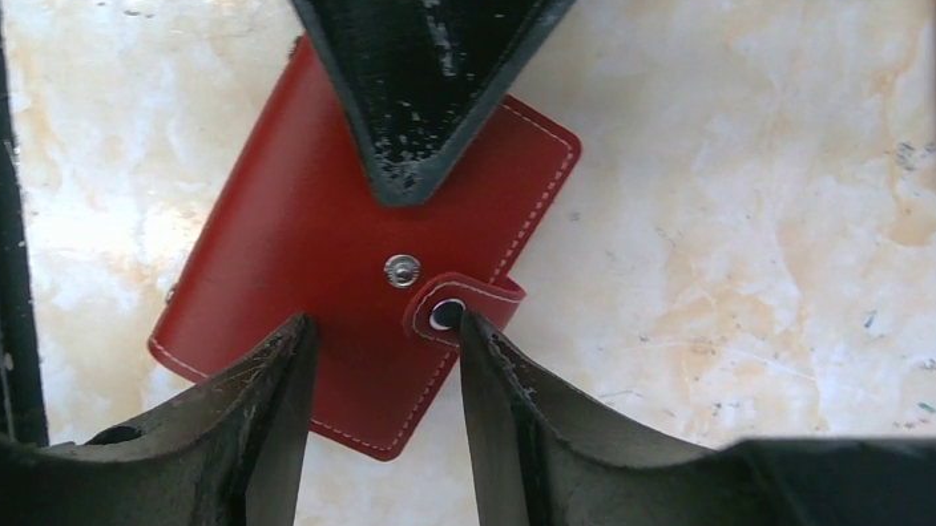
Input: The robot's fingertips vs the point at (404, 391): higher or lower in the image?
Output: higher
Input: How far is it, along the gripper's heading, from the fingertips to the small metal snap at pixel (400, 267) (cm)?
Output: approximately 1.0 cm
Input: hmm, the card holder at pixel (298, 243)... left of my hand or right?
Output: left
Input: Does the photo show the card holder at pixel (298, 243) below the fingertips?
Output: no
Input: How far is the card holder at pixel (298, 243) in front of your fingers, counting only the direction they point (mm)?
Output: approximately 14 mm
